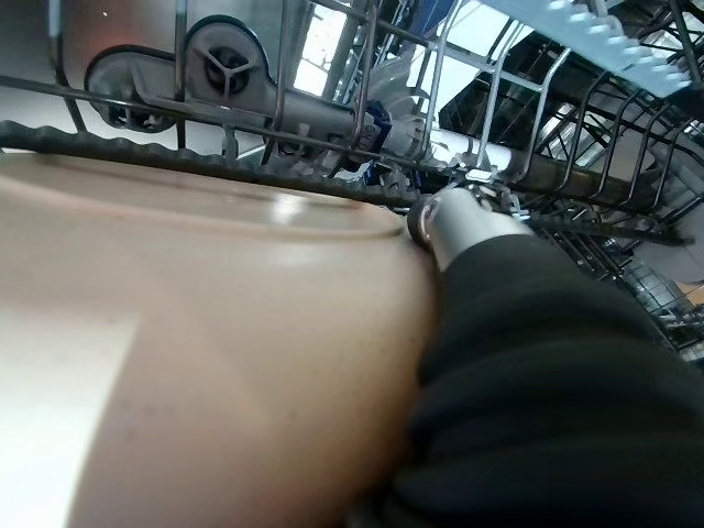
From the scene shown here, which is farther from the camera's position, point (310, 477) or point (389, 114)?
point (389, 114)

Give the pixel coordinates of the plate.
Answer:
(198, 363)

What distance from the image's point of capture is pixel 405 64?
7.03 inches

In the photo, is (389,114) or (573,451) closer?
(573,451)

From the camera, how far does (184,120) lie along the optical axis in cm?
14.4

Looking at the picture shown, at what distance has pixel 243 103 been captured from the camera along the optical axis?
15.2cm

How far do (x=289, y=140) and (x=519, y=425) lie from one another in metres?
0.15

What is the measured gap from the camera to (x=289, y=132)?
16.6 centimetres

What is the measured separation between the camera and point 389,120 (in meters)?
0.18

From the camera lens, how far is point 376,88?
18.3cm

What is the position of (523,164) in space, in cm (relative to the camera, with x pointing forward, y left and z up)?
(21.5, -11.3, 6.7)

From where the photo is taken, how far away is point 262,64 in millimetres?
148

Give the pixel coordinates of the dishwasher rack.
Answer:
(330, 122)

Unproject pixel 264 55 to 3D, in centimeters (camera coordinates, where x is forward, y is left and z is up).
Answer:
(14.8, 3.5, 9.4)

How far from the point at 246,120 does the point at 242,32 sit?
3.4 cm

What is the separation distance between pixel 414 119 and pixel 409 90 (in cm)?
1.5

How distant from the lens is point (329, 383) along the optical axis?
63 millimetres
